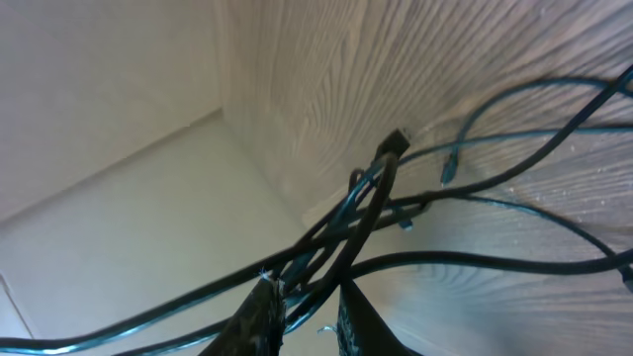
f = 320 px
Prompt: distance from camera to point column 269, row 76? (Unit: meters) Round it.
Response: 0.52 m.

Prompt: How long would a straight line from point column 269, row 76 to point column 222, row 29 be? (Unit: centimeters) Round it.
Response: Best guess: 14 cm.

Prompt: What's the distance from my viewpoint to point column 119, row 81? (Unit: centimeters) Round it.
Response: Depth: 60 cm.

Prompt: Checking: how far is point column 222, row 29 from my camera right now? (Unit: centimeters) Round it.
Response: 57 cm or so.

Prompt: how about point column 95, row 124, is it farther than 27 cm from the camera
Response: Yes

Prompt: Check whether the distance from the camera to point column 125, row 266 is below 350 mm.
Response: No

